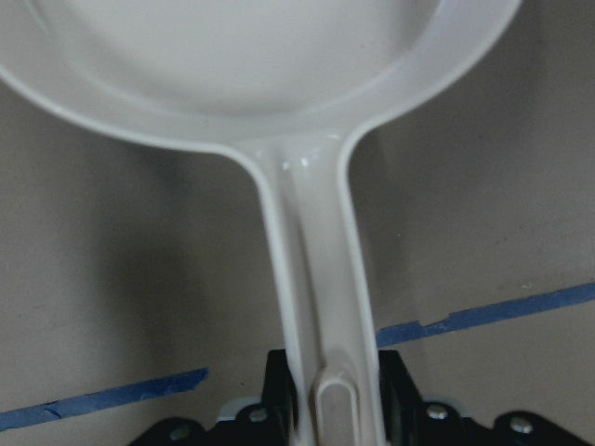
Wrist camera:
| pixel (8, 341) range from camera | 22 centimeters |
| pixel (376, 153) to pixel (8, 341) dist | 21 centimeters |
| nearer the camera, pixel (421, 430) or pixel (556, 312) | pixel (421, 430) |
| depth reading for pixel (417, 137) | 21 centimeters |
